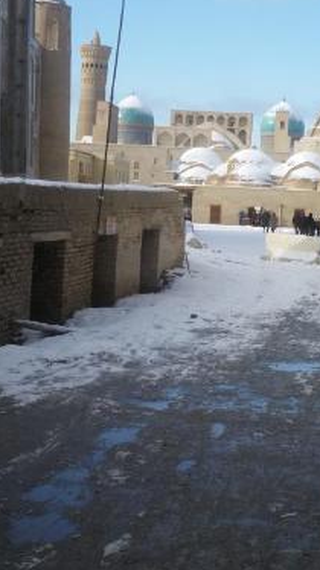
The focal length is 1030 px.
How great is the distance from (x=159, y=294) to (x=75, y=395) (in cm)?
880

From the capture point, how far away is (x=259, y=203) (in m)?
50.8

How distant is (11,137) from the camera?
3406 centimetres

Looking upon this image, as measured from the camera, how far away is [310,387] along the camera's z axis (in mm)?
9628

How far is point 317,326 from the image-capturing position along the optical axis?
574 inches

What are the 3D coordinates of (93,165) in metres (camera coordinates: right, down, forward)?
(-3.11, -5.66, 48.70)

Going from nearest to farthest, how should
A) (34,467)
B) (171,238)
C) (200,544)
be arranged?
(200,544)
(34,467)
(171,238)

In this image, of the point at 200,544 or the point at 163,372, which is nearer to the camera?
the point at 200,544

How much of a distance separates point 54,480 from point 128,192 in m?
10.5

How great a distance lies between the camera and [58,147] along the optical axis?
39.3 m

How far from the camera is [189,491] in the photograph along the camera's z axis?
6.03 m

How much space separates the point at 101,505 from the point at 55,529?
1.59ft

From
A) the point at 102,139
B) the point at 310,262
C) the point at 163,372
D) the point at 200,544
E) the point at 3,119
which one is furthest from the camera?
the point at 102,139

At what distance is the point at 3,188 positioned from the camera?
10814 mm

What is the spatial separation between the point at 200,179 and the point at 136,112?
13.8m

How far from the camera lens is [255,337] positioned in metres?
13.2

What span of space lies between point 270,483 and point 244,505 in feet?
1.68

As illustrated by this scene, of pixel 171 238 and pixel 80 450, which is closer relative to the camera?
pixel 80 450

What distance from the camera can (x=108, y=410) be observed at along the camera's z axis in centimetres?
827

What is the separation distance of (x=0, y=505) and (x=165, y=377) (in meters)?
4.40

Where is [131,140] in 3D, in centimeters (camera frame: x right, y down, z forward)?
(-203, -1050, 7481)

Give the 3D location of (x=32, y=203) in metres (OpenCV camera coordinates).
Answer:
(-1.44, -0.93, 11.77)
